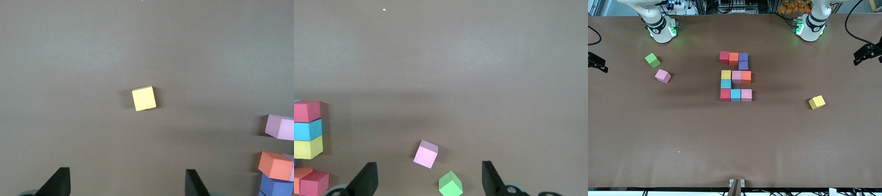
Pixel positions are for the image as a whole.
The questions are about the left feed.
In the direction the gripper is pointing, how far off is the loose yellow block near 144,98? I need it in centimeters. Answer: About 39.8 centimeters.
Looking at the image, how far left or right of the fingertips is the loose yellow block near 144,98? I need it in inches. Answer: Right: 0.8 inches.
